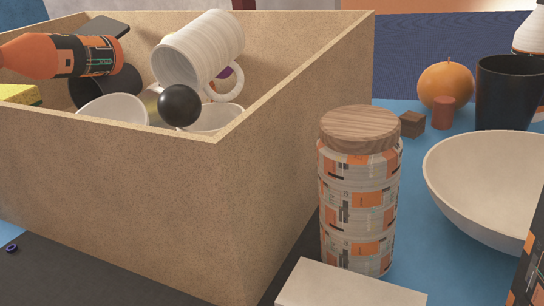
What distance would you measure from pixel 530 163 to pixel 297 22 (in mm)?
366

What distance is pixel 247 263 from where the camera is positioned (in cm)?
30.8

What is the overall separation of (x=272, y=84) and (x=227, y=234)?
0.429 m

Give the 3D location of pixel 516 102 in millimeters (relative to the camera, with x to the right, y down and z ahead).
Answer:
(312, -64, 491)

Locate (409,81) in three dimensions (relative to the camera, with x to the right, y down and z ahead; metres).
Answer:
(0.945, -0.494, 2.649)

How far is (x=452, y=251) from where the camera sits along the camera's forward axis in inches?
14.62

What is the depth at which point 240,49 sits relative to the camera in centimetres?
52.1

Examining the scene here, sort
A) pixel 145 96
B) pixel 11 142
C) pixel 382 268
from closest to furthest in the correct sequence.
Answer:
pixel 382 268 < pixel 11 142 < pixel 145 96

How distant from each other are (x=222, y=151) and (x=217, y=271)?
117mm

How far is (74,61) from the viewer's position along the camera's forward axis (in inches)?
21.65

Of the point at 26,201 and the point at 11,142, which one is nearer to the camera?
the point at 11,142

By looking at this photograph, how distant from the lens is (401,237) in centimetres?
39.3

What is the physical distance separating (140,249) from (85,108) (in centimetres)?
30.1

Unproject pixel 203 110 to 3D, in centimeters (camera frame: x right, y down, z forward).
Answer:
(-8.8, -5.4, 49.4)

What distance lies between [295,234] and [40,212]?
0.277m

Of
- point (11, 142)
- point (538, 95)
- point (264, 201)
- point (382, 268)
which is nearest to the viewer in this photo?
point (264, 201)

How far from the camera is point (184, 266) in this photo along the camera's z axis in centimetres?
33.5

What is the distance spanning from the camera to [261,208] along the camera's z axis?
1.038 ft

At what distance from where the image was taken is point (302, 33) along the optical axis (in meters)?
0.599

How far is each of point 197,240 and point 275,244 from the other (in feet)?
0.262

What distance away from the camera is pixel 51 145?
0.335 meters

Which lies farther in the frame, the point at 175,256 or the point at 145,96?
the point at 145,96
